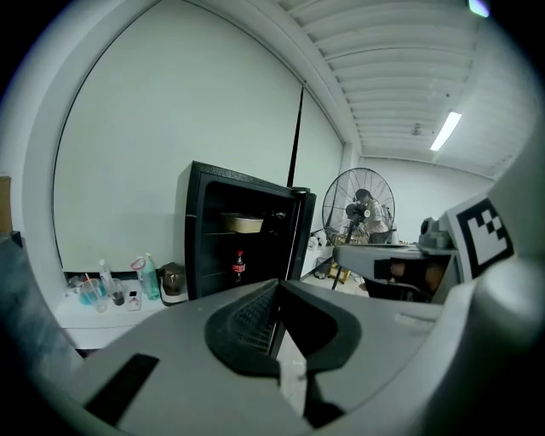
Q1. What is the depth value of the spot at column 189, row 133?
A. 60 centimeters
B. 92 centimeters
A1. A.

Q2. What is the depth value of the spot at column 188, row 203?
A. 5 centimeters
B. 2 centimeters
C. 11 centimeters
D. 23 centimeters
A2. D.

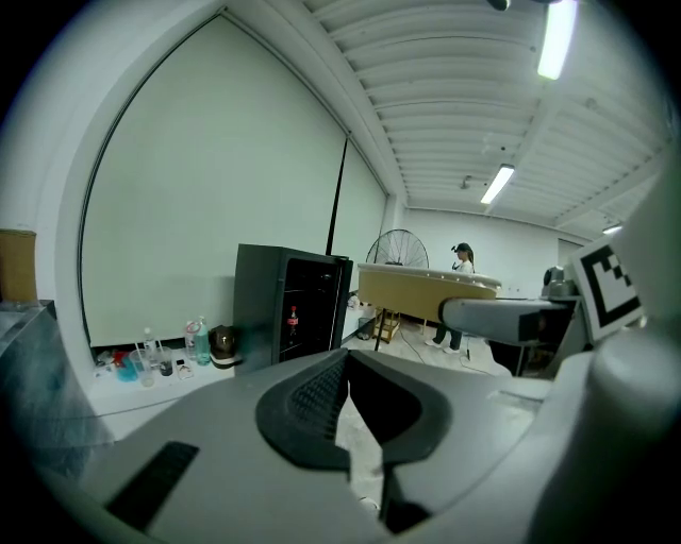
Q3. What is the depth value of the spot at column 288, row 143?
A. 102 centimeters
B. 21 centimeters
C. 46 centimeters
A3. A.

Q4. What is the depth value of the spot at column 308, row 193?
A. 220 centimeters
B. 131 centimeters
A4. B.

